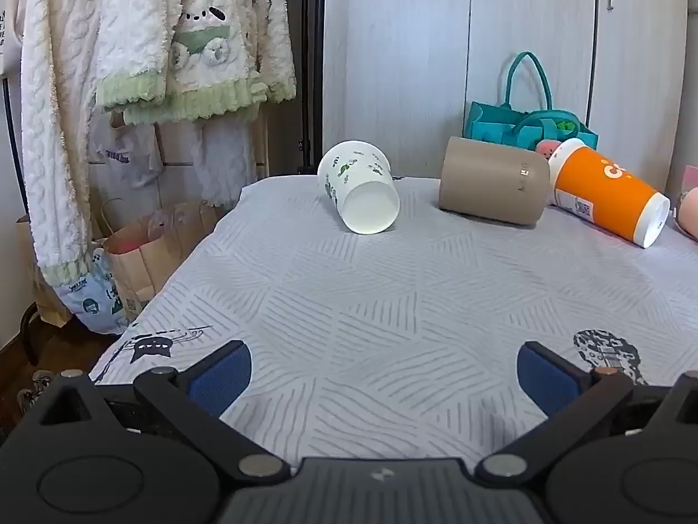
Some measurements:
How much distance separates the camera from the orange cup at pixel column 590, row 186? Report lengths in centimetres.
It's roughly 39.7 centimetres from the lens.

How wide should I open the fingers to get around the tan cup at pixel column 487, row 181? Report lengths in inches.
2.9 inches or so.

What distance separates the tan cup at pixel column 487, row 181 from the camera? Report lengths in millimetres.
Approximately 374 millimetres.

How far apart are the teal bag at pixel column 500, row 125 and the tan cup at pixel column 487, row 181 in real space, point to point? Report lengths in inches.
Roughly 18.9 inches in a straight line.

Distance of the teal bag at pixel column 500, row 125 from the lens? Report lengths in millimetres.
About 792 millimetres from the camera.

